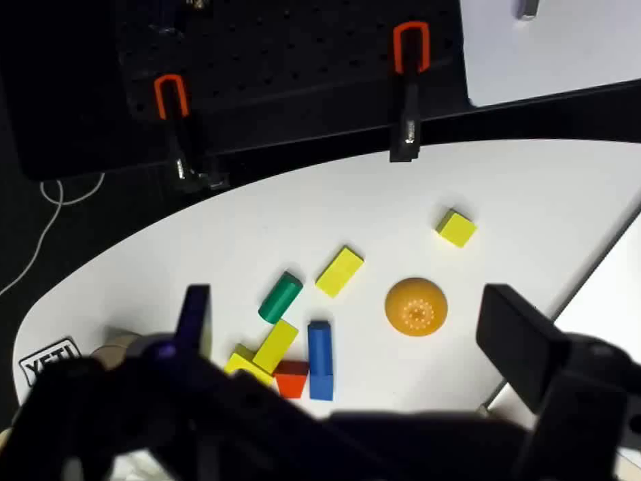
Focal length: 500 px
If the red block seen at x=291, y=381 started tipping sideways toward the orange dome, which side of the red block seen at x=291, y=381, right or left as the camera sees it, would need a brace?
right
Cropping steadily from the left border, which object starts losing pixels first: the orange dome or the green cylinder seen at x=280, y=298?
the green cylinder
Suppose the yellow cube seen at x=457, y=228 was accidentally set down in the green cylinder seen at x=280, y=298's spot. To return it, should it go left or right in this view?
right
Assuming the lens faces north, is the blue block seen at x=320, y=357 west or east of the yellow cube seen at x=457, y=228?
west
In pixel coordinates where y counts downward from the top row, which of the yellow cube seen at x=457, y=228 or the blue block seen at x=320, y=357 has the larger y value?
the blue block
